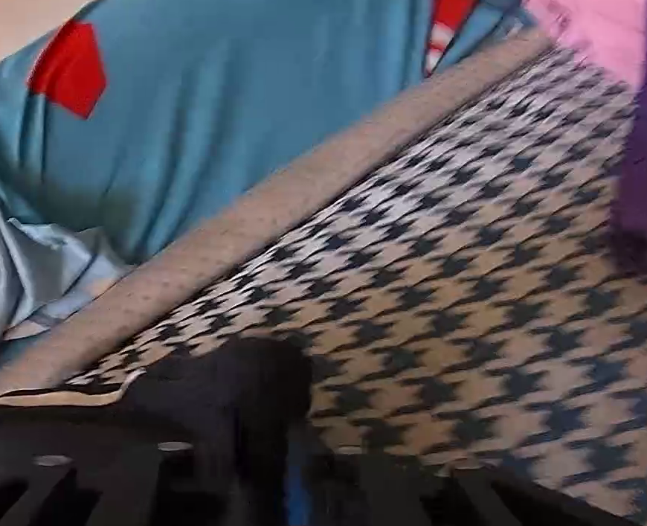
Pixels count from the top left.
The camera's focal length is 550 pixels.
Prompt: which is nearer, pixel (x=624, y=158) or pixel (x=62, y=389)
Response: pixel (x=624, y=158)

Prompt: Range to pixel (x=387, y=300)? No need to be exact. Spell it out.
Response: twenty-four centimetres

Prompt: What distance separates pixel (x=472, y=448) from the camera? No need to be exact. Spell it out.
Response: eighteen centimetres

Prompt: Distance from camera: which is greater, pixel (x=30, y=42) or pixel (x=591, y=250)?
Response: pixel (x=30, y=42)

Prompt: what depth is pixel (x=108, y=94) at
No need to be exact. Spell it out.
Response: thirty centimetres

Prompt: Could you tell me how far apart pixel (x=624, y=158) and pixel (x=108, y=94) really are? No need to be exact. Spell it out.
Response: twenty-eight centimetres

